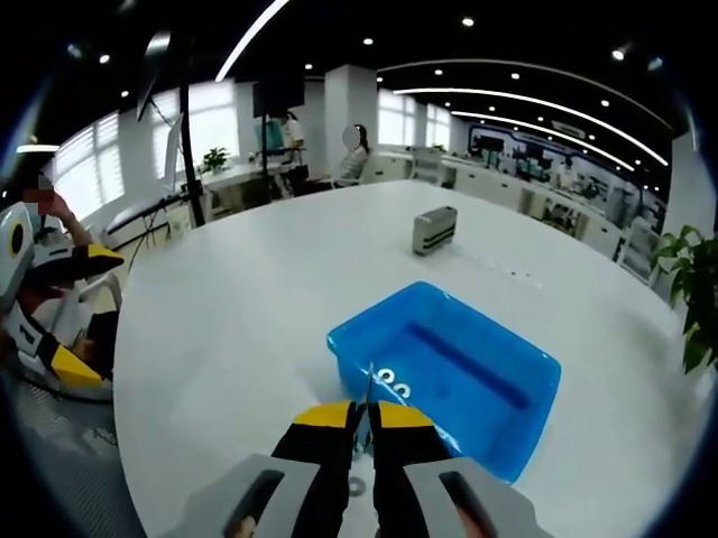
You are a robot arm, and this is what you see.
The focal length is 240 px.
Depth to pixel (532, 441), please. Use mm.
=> Roughly 97 mm.
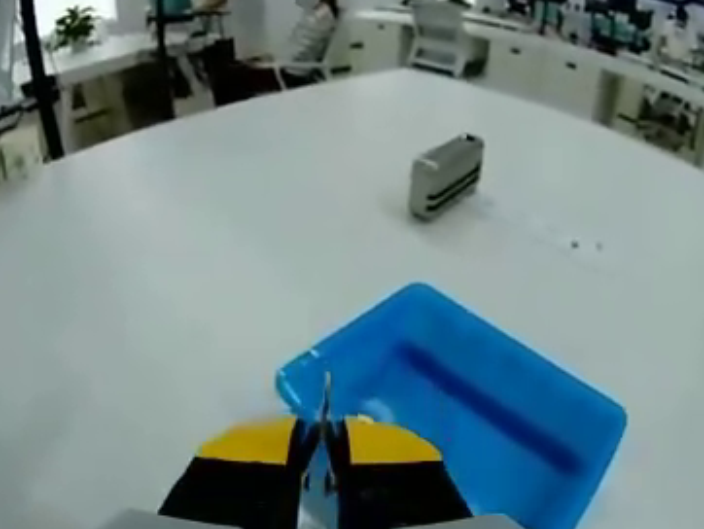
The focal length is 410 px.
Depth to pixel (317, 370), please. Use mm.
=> Roughly 229 mm.
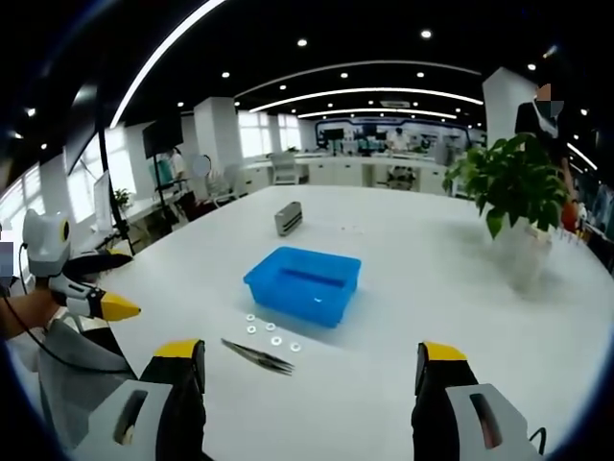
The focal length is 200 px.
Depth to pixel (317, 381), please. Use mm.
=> Roughly 208 mm.
